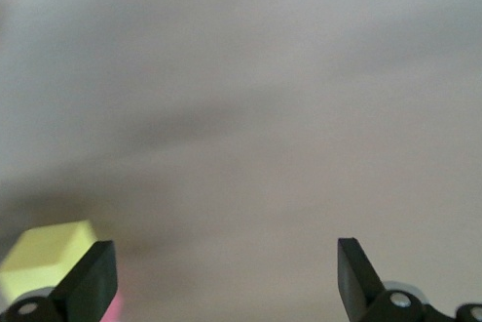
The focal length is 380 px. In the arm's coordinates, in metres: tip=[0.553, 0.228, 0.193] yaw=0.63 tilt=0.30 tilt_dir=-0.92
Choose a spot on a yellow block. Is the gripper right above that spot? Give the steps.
Yellow block: at (42, 258)
Spot straight below the gripper: (237, 85)
Offset right in the picture ~ -0.194 m
Offset up in the picture ~ -0.157 m
Picture right, in the arm's axes = (cos(yaw), sin(yaw)) = (cos(0.63), sin(0.63)) = (0.808, 0.589)
Picture up, in the arm's axes = (-sin(yaw), cos(yaw)) = (-0.589, 0.808)
Move = offset right * picture right + offset up * picture up = -0.194 * (0.808, 0.589) + (-0.157) * (-0.589, 0.808) = (-0.064, -0.241) m
New position = tip + move = (0.553, 0.228) + (-0.064, -0.241) = (0.489, -0.013) m
Length of the move = sqrt((-0.064)**2 + (-0.241)**2) = 0.249 m
Lined up (within 0.02 m)? 0.249 >= 0.02, so no
